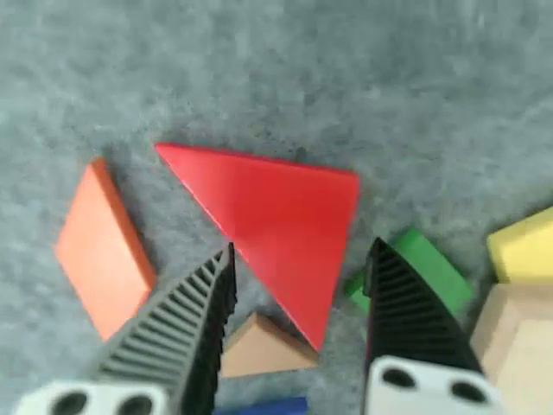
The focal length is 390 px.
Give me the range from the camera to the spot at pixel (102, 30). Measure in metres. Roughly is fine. about 0.12 metres
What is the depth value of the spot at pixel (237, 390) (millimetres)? about 162 millimetres
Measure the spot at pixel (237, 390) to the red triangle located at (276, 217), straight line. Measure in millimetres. about 80 millimetres
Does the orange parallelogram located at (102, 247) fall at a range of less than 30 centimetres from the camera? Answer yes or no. yes
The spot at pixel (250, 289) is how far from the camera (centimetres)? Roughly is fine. about 15 centimetres
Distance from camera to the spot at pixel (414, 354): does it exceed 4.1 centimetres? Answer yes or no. yes
